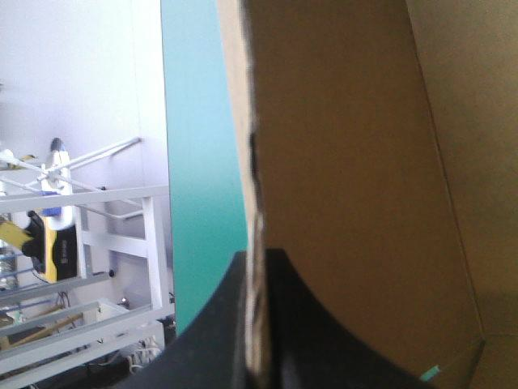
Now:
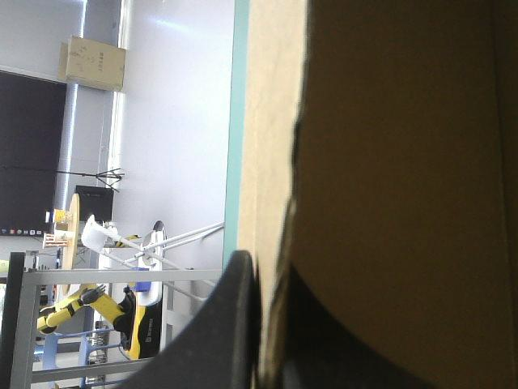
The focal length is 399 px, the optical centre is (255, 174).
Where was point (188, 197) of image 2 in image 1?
[90, 110]
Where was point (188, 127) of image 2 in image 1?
[80, 29]
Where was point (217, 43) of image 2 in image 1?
out of view
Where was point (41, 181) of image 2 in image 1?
out of view
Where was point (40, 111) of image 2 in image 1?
out of view
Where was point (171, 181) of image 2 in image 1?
[66, 92]
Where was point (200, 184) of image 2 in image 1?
[102, 96]
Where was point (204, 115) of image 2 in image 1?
[98, 14]
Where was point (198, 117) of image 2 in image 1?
[91, 16]
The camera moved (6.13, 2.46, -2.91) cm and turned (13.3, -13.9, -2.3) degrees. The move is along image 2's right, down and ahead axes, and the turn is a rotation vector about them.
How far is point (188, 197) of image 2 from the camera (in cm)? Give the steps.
Match in image 1: (90, 110)
Lens distortion: small
With the camera's turn undone = (90, 110) rotated by (-13.3, 13.9, 2.3) degrees = (197, 201)
Shift in x = 197 - 188 = 9 px, too small to triangulate
Depth ~ 244.5 cm
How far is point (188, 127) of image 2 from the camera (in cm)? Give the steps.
Match in image 1: (80, 29)
Lens distortion: small
With the camera's turn undone = (80, 29) rotated by (-13.3, 13.9, 2.3) degrees = (196, 130)
Shift in x = 196 - 188 = 8 px, too small to triangulate
Depth ~ 258.8 cm
